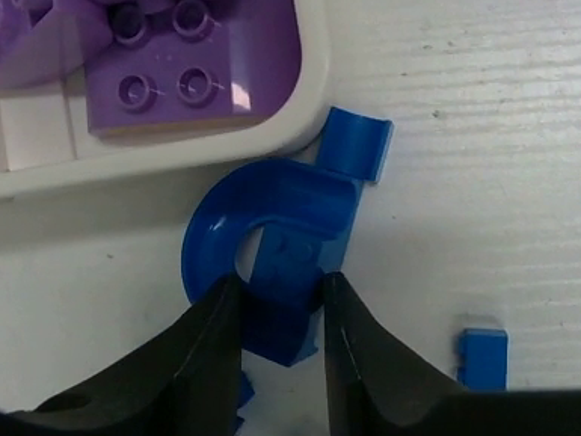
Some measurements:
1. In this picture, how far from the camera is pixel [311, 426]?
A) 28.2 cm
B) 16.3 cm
B) 16.3 cm
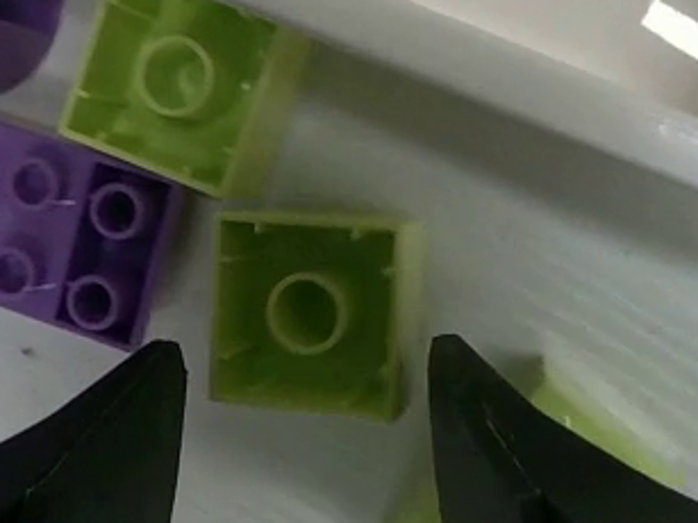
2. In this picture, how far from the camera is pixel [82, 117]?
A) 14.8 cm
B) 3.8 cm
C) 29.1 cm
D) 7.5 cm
A) 14.8 cm
